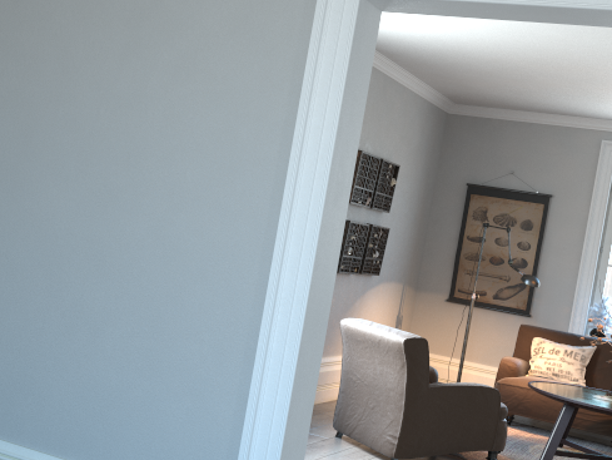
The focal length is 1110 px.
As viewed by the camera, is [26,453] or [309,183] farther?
[26,453]

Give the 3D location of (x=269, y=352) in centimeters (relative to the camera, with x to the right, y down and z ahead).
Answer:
(-12, 40, 360)

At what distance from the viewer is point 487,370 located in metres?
10.6

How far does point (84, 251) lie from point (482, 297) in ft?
23.6

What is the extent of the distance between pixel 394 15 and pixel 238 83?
3.60m

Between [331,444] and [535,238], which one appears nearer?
[331,444]

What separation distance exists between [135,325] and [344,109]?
1.03 m

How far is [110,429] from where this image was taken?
382 cm

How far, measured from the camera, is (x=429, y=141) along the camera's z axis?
10501 mm

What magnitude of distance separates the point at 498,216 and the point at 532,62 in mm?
2815

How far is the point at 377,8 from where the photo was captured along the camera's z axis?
3.74 meters

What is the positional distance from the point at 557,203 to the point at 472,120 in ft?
3.67

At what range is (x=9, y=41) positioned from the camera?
4.08 meters

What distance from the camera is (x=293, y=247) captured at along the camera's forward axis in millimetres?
3593

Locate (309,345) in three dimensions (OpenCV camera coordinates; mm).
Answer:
(10, 376, 3657)

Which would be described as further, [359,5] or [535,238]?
[535,238]

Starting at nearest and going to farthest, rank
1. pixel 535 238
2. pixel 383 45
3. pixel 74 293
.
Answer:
1. pixel 74 293
2. pixel 383 45
3. pixel 535 238

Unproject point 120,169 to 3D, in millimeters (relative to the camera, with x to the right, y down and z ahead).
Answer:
(-652, -212, 3872)

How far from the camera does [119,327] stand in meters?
3.83

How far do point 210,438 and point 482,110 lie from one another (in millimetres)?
7565

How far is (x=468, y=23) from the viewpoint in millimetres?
7034

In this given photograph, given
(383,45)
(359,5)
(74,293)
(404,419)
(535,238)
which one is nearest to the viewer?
(359,5)

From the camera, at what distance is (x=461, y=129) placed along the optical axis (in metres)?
10.9
